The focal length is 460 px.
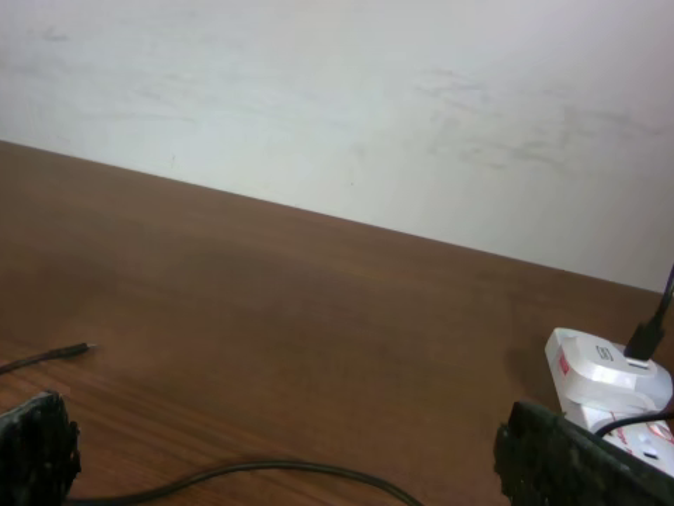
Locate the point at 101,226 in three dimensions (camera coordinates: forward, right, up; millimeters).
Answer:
(505, -274, 30)

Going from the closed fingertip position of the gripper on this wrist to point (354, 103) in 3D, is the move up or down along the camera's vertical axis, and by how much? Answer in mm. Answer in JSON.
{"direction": "up", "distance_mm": 221}

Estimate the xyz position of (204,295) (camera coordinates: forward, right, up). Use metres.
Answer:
(0.423, -0.126, -0.041)

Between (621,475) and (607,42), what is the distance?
0.554 m

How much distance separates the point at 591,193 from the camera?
568 millimetres

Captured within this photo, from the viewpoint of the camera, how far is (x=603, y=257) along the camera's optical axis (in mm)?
598

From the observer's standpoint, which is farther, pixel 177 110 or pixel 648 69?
pixel 177 110

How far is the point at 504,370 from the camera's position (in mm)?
409

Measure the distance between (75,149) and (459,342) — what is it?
2.046 feet

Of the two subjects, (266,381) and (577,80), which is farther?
(577,80)

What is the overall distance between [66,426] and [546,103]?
569 millimetres

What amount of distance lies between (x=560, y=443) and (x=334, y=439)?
250 mm

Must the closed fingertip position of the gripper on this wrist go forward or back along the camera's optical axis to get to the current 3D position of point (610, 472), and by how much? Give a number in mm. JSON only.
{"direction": "back", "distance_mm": 25}

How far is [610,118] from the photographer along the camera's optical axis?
20.87 inches

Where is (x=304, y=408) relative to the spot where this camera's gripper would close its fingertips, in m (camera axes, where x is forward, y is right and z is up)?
(0.232, -0.014, -0.077)

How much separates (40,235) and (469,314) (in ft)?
1.521

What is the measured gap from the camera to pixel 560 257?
608mm

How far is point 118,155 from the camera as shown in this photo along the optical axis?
66.3 cm

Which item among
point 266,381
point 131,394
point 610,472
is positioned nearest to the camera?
point 610,472

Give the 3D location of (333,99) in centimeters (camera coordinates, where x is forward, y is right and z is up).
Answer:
(57.4, -0.5, 19.3)

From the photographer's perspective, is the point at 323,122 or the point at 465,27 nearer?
the point at 465,27

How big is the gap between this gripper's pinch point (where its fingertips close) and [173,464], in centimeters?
21.5

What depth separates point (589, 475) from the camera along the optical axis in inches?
2.89

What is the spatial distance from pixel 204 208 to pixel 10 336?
0.998 ft

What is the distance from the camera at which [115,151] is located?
66.1 cm

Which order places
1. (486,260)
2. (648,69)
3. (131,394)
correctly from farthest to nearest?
1. (486,260)
2. (648,69)
3. (131,394)

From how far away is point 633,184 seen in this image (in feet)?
1.822
